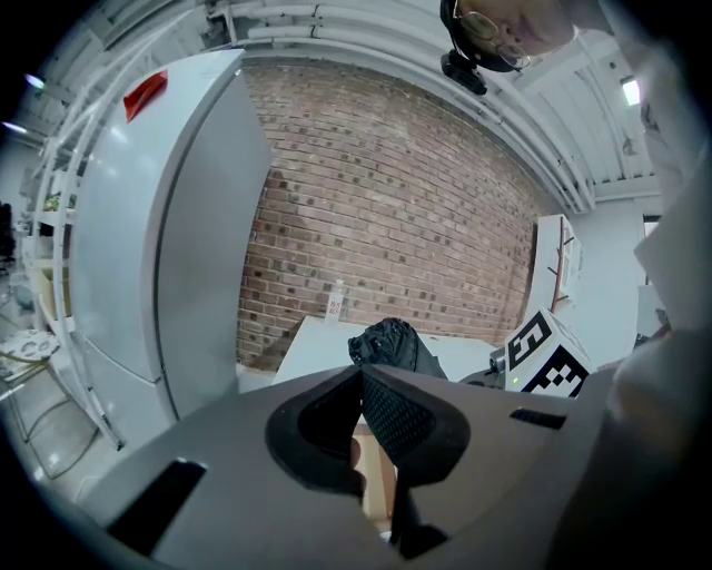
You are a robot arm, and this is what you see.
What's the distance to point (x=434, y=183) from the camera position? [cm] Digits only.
88.1
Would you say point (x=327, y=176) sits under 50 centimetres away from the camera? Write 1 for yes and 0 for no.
0
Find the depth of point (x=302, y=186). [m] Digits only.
0.761
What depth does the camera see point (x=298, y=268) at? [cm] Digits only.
80.6
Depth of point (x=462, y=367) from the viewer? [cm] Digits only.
60.3
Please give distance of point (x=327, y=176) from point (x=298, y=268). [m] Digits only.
0.500
